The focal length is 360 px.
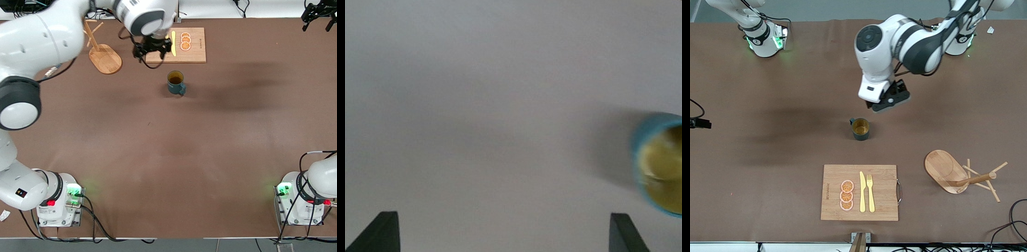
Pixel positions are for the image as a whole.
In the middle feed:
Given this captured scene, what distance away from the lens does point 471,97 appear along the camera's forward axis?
43.2cm

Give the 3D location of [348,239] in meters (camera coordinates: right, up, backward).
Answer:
(-0.223, -0.153, -0.500)

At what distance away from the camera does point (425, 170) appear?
0.459 m

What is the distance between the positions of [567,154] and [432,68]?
19.4cm

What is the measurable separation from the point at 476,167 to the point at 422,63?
144mm

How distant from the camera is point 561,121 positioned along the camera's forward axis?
0.408m

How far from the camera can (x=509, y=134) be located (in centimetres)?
42.6

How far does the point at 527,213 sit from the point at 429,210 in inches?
4.98

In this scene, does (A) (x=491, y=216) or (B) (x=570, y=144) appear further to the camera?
(A) (x=491, y=216)

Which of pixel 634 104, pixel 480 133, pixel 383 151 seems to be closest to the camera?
pixel 634 104

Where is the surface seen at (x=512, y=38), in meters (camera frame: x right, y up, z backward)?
(0.000, 0.103, -0.411)

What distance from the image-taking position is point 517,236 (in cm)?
43.9

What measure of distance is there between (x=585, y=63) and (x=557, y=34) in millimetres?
46

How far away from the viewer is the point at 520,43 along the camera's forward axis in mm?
409

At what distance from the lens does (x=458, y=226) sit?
1.498 ft

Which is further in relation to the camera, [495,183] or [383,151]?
[383,151]

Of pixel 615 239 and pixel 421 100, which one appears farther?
pixel 421 100

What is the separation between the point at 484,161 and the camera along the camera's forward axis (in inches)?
17.23

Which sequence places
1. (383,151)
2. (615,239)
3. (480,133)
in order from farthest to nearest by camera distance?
(383,151) > (480,133) > (615,239)

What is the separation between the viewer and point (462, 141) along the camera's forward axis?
1.449ft

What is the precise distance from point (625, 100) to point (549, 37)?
11.1 centimetres

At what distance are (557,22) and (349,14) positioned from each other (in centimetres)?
27.5

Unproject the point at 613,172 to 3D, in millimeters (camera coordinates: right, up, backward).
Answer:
(112, -52, -401)
